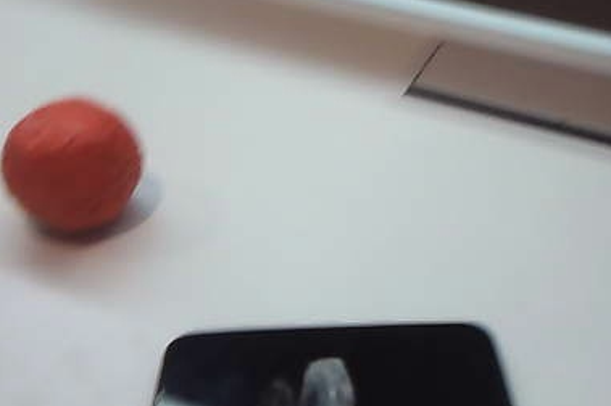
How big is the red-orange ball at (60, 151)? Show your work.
True span ≈ 7.4 cm
Endpoints: (26, 117), (121, 212)
Span in the image = √((121 − 26)² + (212 − 117)²) = 134 px
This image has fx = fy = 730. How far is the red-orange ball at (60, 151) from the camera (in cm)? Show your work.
Distance from the camera = focal length × true span / span in the image = 730 × 7.4 / 134 = 40.3 cm
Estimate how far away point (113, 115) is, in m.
0.424
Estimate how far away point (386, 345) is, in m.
0.364
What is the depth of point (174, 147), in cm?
50.7
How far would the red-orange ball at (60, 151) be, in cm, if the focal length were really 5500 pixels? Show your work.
Distance from the camera = focal length × true span / span in the image = 5500 × 7.4 / 134 = 303.7 cm
